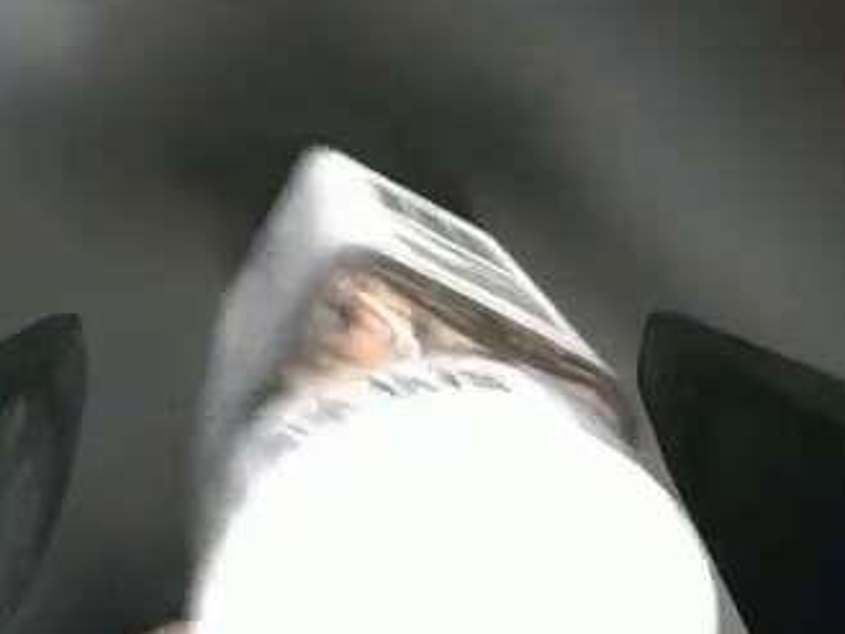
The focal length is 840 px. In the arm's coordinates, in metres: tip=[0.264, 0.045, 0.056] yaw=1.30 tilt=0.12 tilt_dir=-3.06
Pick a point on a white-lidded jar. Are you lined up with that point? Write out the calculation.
White-lidded jar: at (437, 453)
Going straight down, the gripper lands at: (385, 356)
Error right in the picture ~ 0.002 m
Error up in the picture ~ 0.010 m (measured parallel to the ground, though from here the point appears below the landing spot)
Picture right, in the arm's axes = (cos(yaw), sin(yaw)) = (cos(1.30), sin(1.30)) = (0.267, 0.964)
Picture up, in the arm's axes = (-sin(yaw), cos(yaw)) = (-0.964, 0.267)
Move = error right * picture right + error up * picture up = 0.002 * (0.267, 0.964) + 0.010 * (-0.964, 0.267) = (-0.009, 0.005) m
Goal = tip + move = (0.264, 0.045) + (-0.009, 0.005) = (0.255, 0.050) m
Distance to move = sqrt((-0.009)**2 + 0.005**2) = 0.010 m
Lined up (within 0.02 m)? 0.010 < 0.02, so yes
